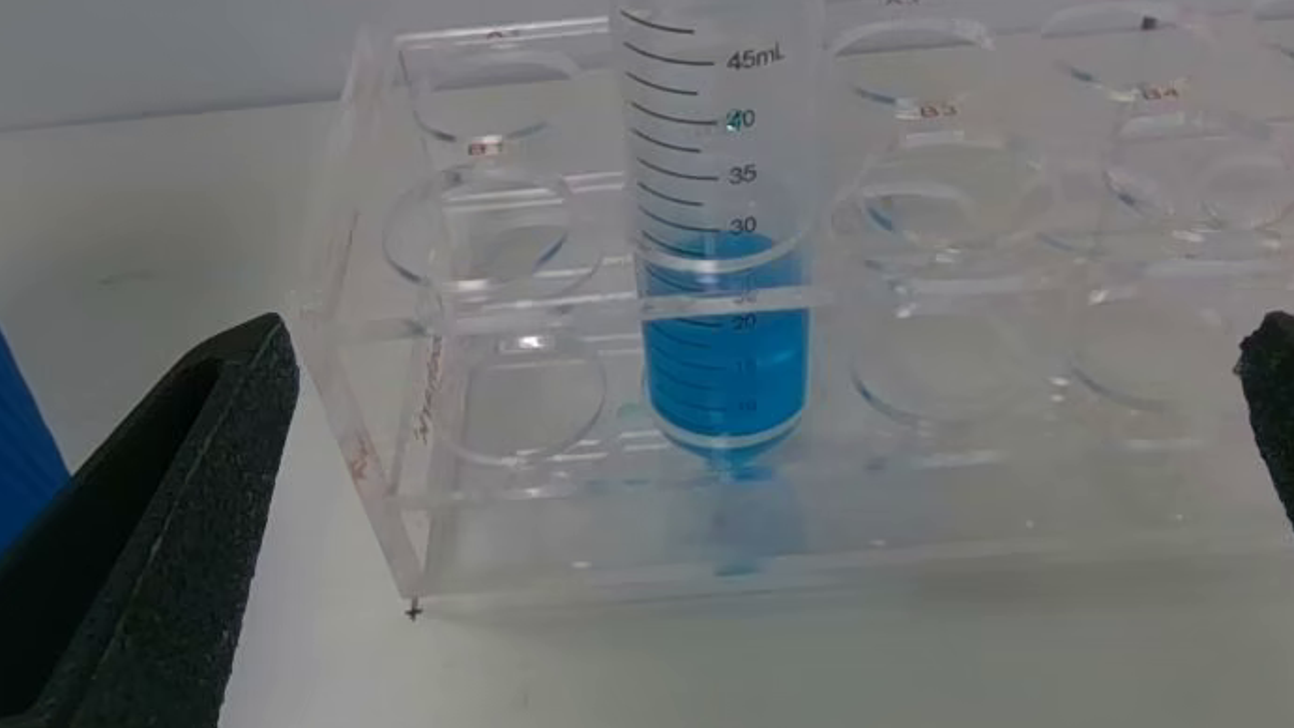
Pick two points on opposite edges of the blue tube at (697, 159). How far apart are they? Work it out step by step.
True span ≈ 2.7 cm
Edge pixels: (628, 166), (820, 149)
Span in pixels = sqrt((820 - 628)^2 + (166 - 149)^2) = 193 px
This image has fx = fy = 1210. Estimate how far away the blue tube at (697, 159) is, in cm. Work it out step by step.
Distance = focal length * true span / span in pixels = 1210 * 2.7 / 193 = 16.9 cm
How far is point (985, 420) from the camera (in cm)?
24.9
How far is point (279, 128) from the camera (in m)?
0.388
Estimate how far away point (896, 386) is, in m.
0.251
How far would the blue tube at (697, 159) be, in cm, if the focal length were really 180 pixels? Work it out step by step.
Distance = focal length * true span / span in pixels = 180 * 2.7 / 193 = 2.5 cm
